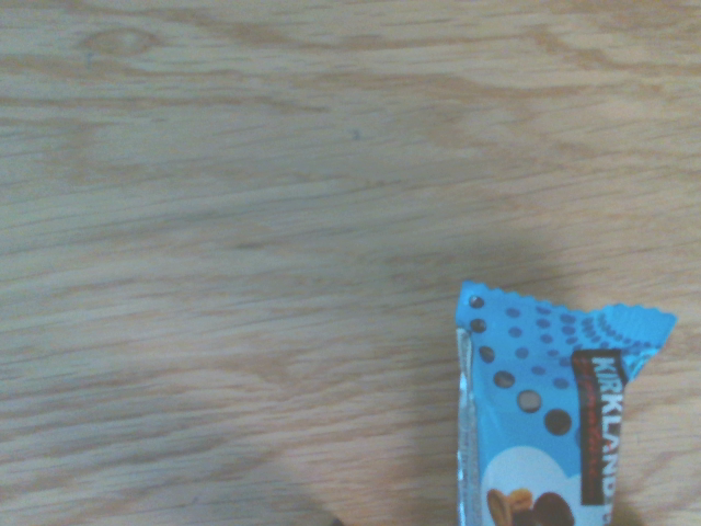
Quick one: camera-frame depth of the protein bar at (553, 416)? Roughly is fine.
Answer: 13 centimetres
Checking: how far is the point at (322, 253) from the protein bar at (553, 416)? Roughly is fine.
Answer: 6 centimetres
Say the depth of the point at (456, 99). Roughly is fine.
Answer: 14 centimetres
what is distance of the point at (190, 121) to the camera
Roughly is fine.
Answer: 14 centimetres
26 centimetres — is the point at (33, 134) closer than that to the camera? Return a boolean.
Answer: true
